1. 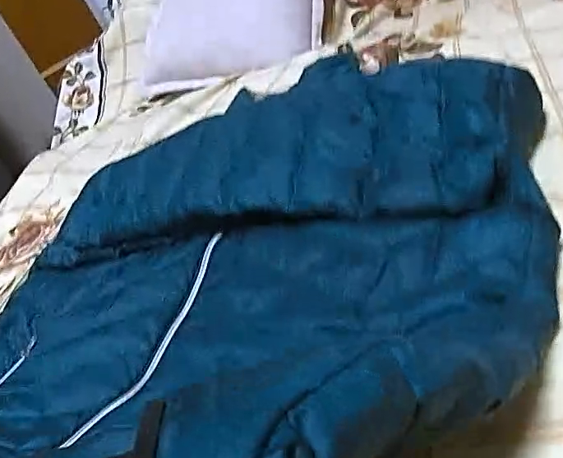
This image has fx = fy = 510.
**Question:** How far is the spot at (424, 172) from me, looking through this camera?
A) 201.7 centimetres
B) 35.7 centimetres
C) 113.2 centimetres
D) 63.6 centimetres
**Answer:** B

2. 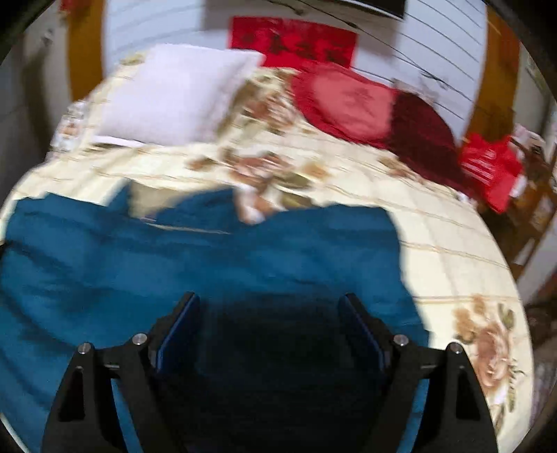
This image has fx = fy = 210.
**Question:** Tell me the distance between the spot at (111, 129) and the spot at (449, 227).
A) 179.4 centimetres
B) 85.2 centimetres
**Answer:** B

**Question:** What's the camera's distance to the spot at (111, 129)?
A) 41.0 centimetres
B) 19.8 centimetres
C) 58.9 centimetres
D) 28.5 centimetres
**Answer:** A

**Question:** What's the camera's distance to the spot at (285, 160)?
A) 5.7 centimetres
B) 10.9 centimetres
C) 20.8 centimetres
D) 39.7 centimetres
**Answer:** D

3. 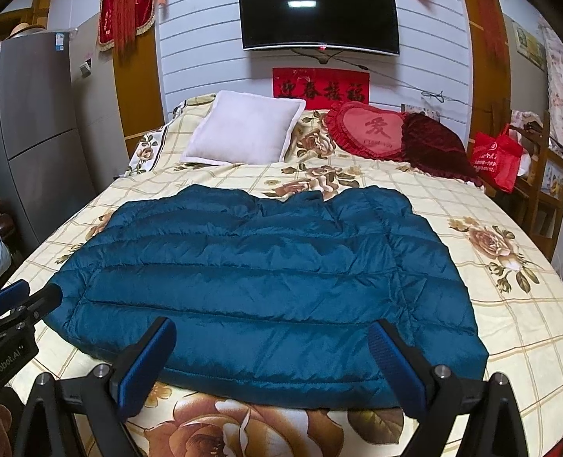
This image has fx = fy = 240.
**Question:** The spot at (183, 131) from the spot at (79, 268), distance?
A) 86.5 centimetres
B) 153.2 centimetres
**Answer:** A

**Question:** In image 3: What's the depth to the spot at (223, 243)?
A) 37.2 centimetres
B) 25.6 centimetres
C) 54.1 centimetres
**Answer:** B

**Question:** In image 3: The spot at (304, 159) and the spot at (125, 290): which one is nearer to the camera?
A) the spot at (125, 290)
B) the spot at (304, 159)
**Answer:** A

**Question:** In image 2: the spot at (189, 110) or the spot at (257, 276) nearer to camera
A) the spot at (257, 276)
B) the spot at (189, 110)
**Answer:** A

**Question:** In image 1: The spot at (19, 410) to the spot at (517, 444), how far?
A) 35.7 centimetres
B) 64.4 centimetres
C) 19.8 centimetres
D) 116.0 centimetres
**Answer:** A

